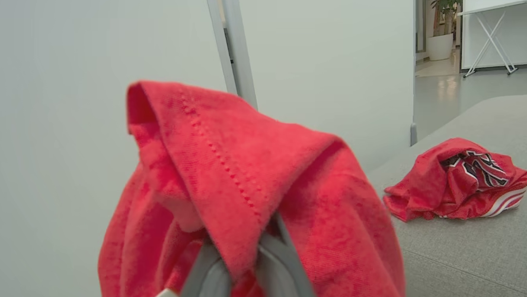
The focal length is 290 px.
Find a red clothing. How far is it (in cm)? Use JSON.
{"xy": [464, 183], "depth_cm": 41.5}
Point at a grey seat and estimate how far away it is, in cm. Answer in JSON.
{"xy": [511, 278], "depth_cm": 35.0}
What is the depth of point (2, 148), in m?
0.437
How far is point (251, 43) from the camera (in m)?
0.686
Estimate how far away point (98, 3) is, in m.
0.479
